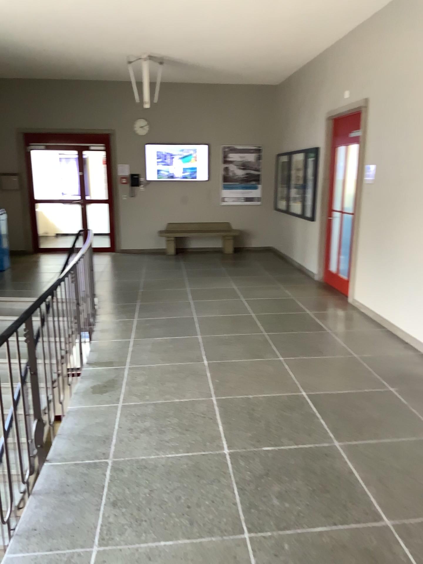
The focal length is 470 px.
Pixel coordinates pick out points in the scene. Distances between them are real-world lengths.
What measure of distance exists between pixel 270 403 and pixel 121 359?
4.92 feet

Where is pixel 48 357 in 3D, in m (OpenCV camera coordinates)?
(-1.04, 0.52, 3.00)

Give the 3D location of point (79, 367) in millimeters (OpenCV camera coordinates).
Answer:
(-1114, 781, 3959)

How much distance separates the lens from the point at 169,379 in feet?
12.4

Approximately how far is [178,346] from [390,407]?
200 cm

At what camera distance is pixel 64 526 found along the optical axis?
2.20 m

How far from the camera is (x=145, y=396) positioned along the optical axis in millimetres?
3482

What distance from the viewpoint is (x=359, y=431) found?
2994 millimetres

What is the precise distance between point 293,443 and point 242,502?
0.63 meters

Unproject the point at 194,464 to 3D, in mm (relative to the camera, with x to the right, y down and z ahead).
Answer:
(-96, 1080, 2668)

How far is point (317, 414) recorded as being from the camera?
321 centimetres

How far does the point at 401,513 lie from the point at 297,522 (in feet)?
1.71

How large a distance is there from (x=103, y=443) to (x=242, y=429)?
880mm

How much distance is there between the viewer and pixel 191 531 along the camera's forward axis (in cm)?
219

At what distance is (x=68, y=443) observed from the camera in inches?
114

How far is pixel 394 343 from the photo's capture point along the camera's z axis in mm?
4531

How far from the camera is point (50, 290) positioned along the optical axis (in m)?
3.19
